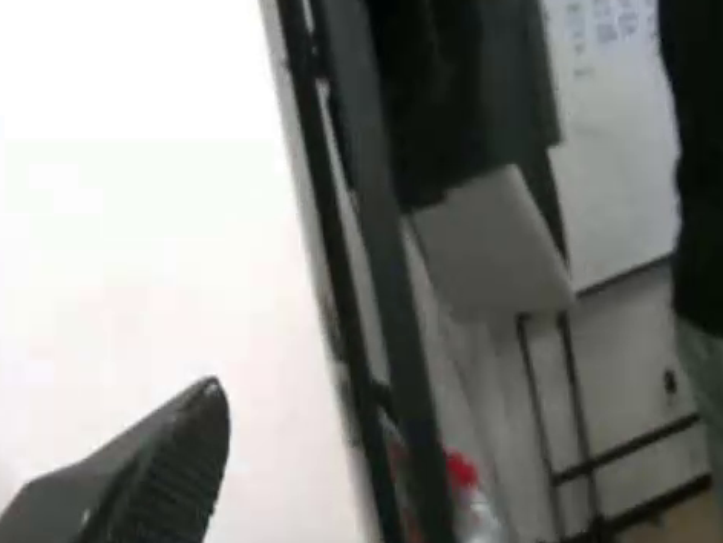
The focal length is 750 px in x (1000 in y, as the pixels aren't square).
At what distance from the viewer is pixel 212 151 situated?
0.648 metres

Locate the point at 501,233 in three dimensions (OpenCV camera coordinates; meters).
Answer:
(0.324, -0.062, 1.680)

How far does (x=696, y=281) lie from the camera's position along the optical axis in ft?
3.438

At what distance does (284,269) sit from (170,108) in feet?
0.438

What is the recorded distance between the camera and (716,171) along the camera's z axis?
1001 mm

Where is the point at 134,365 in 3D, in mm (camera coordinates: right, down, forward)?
(-181, 59, 641)

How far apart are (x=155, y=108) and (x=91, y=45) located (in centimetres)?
5.8

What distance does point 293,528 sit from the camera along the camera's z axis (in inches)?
26.27

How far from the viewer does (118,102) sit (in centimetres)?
63.5

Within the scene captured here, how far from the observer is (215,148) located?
2.127ft

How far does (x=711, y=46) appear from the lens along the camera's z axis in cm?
97.8

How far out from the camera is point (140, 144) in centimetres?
63.8

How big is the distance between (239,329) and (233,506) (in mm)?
116

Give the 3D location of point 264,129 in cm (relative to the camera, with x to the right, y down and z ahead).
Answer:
(-7.8, -8.9, 65.5)

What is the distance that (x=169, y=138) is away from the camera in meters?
0.642

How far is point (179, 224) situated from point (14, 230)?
0.121 meters
